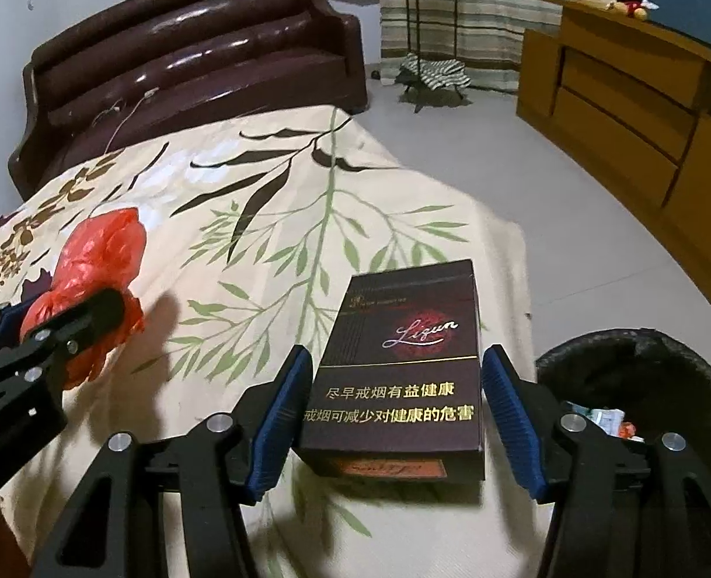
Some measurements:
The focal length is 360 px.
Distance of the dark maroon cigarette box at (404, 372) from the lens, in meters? 0.108 meters
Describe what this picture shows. A gripper's jaws are on either side of a dark cigarette box on a leaf-patterned cloth, with a red plastic bag held at the left, a bin at the right, and a sofa and wooden drawers behind.
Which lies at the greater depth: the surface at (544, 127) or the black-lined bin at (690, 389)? the surface at (544, 127)
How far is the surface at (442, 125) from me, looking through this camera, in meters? 1.578 meters
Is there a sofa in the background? Yes, there is a dark, shiny sofa in the background.
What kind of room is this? It looks like a living room with a sofa, wooden drawers and a cloth-covered table.
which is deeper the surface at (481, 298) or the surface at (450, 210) the surface at (450, 210)
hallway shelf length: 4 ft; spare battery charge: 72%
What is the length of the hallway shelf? 4 ft
